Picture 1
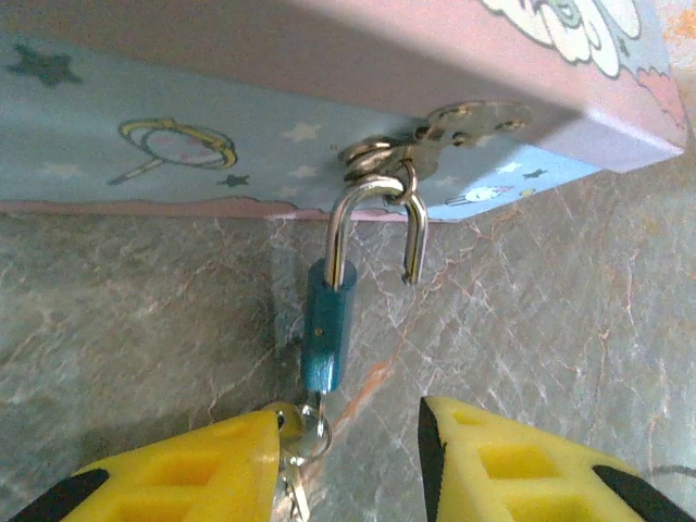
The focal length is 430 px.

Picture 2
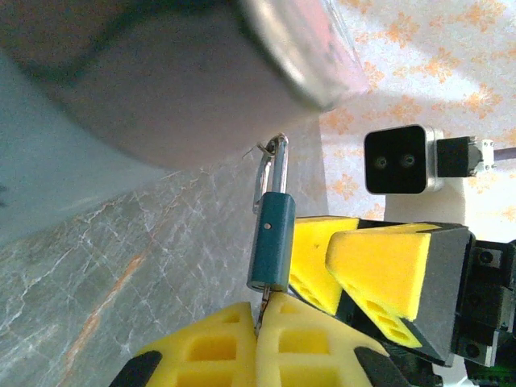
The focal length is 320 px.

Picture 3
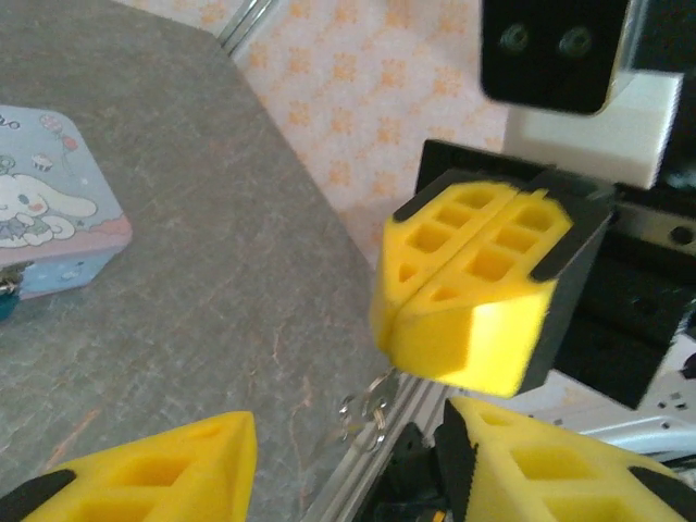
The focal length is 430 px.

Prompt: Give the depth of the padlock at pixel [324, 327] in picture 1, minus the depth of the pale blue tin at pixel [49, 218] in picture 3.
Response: -0.206 m

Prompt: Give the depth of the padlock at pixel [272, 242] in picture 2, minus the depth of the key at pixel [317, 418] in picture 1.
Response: -0.025 m

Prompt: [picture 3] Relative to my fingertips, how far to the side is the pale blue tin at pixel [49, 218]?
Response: Left: 0.211 m

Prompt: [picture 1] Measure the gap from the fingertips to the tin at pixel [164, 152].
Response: ~0.065 m

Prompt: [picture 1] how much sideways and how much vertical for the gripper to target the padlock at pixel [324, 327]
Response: Left: 0.005 m, up: 0.019 m

